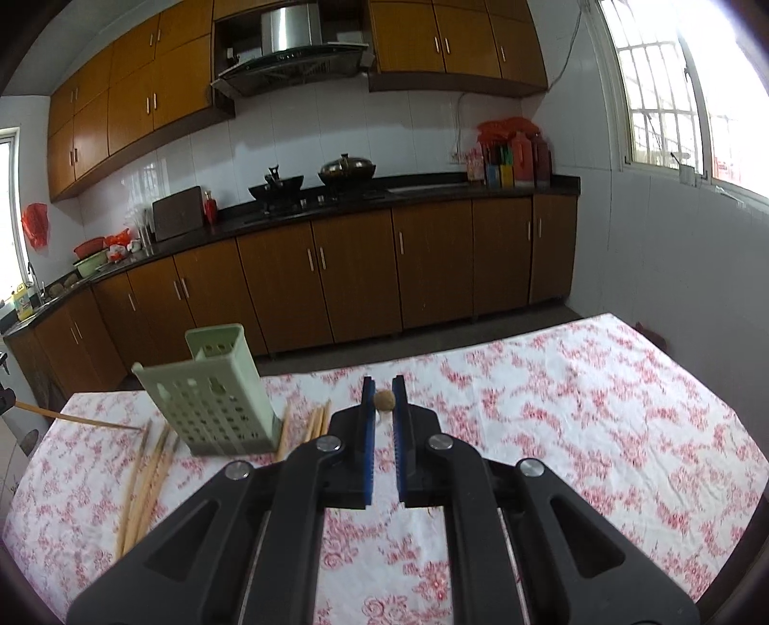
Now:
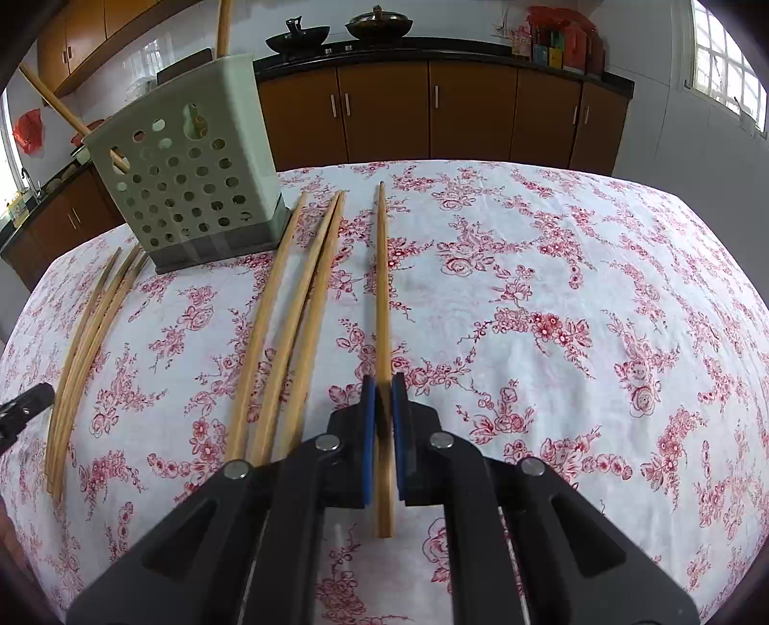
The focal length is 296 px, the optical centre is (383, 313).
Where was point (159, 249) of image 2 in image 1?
[195, 444]
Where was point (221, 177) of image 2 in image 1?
[237, 415]
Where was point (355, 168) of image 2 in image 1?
[324, 378]
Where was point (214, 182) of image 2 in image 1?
[232, 417]
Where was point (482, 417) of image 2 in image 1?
[392, 551]
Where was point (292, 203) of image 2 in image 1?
[282, 414]
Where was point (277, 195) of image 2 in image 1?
[271, 415]
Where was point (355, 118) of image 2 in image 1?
[331, 270]
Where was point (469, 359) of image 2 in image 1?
[386, 523]
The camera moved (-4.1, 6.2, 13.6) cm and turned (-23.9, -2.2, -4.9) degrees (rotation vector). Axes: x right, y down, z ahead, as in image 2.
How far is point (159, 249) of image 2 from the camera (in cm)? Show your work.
In image 1: (195, 444)
Lens distortion: too large to triangulate
Estimated depth ≈ 18.9 cm
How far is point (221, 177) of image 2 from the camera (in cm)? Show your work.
In image 1: (237, 415)
Lens distortion: too large to triangulate
Estimated depth ≈ 15.5 cm
